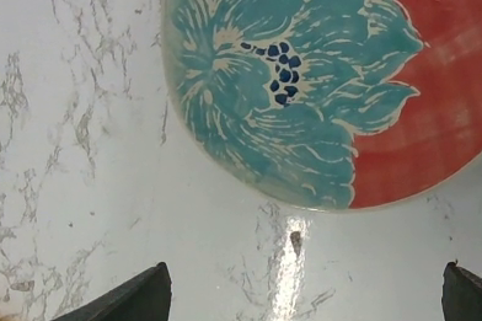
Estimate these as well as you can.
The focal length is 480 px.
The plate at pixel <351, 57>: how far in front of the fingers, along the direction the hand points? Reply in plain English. Approx. 151 millimetres.
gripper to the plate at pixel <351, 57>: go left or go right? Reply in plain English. From what I can see, right.
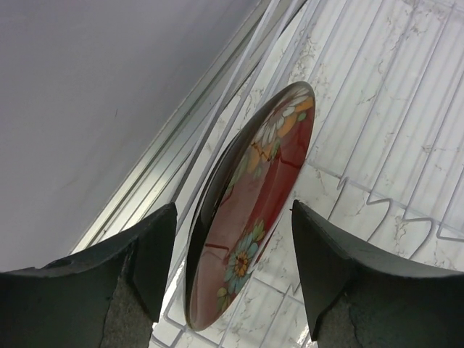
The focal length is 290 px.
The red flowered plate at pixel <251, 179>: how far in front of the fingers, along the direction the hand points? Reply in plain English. Approx. 26 millimetres.
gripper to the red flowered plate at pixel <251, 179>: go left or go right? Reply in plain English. From what I can see, right.
